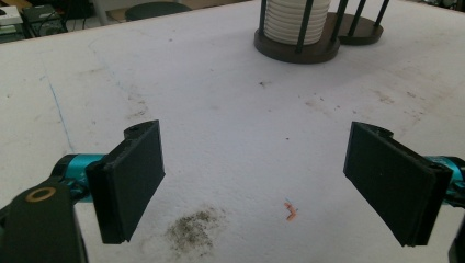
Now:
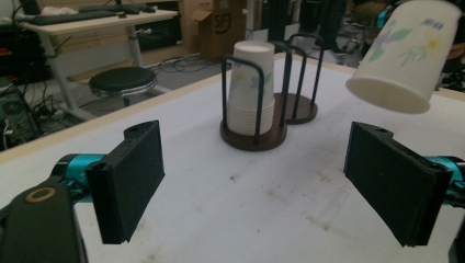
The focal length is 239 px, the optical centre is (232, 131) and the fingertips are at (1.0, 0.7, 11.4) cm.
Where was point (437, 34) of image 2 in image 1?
out of view
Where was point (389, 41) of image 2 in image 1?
out of view
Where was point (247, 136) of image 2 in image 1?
[287, 44]
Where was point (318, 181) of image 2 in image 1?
[376, 100]
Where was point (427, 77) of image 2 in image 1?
out of view
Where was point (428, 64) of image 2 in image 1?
out of view
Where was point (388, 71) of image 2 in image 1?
out of view
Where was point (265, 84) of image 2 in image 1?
out of view
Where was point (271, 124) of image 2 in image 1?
[320, 36]
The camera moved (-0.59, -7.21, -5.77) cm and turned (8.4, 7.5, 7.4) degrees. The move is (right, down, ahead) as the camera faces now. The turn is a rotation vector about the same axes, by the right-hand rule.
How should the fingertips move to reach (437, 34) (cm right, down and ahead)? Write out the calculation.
Match in image 1: out of view, so can't triangulate
Depth: about 19.4 cm
Right of the camera: about 16.8 cm
Down from the camera: about -8.0 cm
Offset = (right, down, depth) - fingertips = (16.8, -8.0, 19.4) - (1.0, 0.7, 11.4) = (15.8, -8.7, 8.0) cm
If I closed now, would that point be between the fingertips? no
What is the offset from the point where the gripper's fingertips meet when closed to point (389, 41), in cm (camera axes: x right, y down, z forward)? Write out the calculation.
Match in image 1: out of view, so can't triangulate
Depth: about 20.5 cm
Right of the camera: about 13.6 cm
Down from the camera: about -7.9 cm
Offset = (right, down, depth) - fingertips = (13.6, -7.9, 20.5) - (1.0, 0.7, 11.4) = (12.6, -8.6, 9.1) cm
If I closed now, would that point be between the fingertips? no
